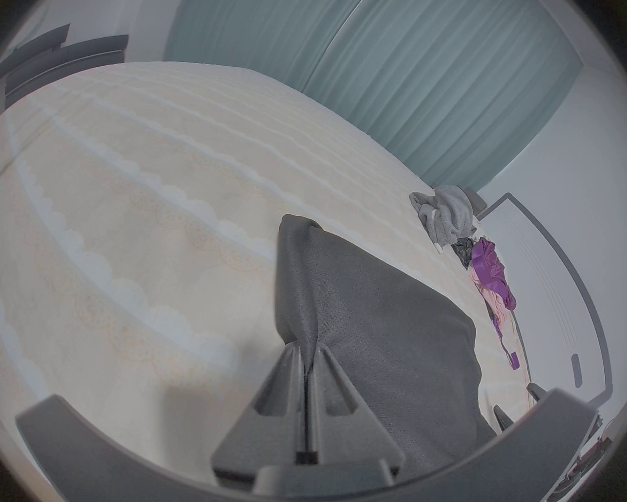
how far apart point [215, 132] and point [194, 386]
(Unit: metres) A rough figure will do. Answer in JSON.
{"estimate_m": 0.26}

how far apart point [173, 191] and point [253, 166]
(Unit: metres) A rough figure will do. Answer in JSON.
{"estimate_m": 0.09}

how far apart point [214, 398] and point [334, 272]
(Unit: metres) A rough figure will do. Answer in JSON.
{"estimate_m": 0.12}

